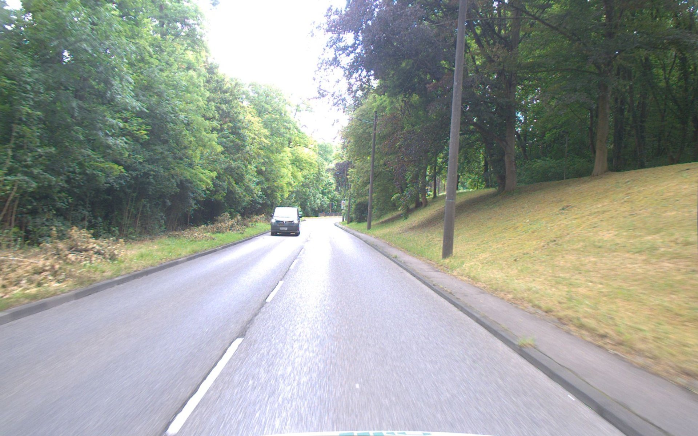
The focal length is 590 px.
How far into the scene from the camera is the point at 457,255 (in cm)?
1839

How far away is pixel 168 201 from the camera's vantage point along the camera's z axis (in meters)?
26.7

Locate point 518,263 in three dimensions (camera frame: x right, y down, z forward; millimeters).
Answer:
(4014, 1157, 14344)

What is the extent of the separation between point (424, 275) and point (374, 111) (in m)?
36.1

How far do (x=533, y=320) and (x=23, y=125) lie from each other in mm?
12456

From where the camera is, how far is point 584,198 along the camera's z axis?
71.1ft

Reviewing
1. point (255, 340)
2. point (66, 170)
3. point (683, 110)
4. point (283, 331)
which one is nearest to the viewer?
point (255, 340)

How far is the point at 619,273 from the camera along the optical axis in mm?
10411

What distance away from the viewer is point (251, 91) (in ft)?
200

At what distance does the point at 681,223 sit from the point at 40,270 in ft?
42.0

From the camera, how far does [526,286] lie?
11033mm

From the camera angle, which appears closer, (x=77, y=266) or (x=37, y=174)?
(x=77, y=266)

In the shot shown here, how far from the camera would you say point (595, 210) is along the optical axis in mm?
17775

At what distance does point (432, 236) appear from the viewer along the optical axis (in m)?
27.4

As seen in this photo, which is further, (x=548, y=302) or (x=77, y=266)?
(x=77, y=266)

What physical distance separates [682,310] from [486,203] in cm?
2726

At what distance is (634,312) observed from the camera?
764 centimetres

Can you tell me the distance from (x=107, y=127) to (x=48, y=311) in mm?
12182

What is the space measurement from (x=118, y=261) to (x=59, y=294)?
475cm

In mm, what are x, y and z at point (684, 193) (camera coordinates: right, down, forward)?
(8774, -523, 15644)

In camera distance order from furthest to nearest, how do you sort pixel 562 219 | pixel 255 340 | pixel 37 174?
pixel 562 219, pixel 37 174, pixel 255 340

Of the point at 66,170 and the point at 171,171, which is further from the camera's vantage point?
the point at 171,171

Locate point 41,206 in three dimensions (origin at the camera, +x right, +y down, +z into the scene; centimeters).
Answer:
(-907, -23, 1697)
